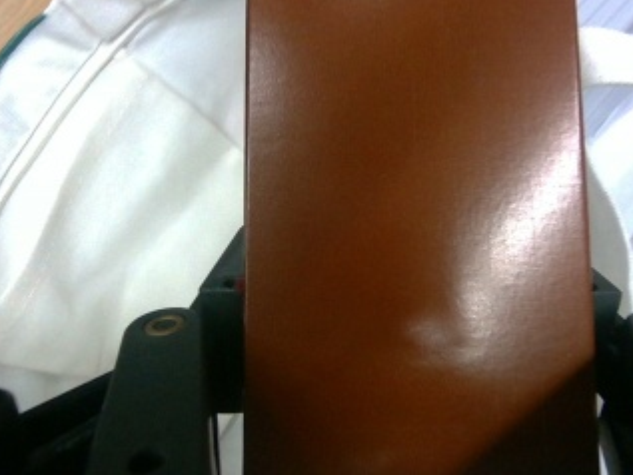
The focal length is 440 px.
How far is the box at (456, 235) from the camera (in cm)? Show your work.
True span ≈ 5.6 cm
Edge pixels: (248, 235), (588, 235)
Apparent span = 588 - 248 = 340 px
Depth = focal length * true span / apparent span = 440 * 5.6 / 340 = 7.2 cm
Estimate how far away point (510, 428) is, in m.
0.07
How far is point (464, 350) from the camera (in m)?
0.07
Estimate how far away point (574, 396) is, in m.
0.07
